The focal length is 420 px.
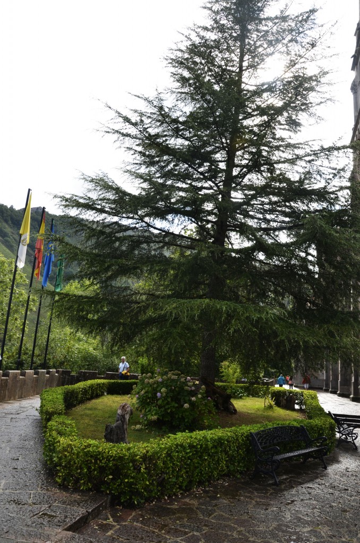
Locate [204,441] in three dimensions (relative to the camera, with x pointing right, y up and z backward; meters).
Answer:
(0.44, -3.02, -7.50)

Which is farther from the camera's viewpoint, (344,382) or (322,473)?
(344,382)

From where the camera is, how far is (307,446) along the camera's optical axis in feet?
30.7

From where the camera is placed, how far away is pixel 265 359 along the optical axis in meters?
11.3

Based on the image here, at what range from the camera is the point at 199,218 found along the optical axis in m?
12.3

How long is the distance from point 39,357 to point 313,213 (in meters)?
18.2

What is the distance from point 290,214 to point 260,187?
1.56 meters

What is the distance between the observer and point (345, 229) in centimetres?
1018

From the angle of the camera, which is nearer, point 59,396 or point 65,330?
point 59,396

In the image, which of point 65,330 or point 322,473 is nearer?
point 322,473

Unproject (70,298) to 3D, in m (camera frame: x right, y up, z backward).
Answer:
(-2.99, -0.75, -11.56)

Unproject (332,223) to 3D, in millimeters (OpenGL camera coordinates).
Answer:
(3952, 1248, -11023)

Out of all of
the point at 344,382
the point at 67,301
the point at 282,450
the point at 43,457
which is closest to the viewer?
the point at 43,457

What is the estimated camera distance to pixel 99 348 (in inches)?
870

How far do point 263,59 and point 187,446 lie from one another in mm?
11689

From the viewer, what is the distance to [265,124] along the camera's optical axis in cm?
1228

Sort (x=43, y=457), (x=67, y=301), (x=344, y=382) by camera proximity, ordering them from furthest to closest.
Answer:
1. (x=344, y=382)
2. (x=67, y=301)
3. (x=43, y=457)

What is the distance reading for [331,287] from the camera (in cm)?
1180

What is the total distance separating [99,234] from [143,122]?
11.5ft

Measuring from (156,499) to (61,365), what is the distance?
19995 mm

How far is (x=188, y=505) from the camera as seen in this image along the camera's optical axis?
20.5ft

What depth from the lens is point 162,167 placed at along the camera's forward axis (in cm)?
1303

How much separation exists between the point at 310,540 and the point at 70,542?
287 cm
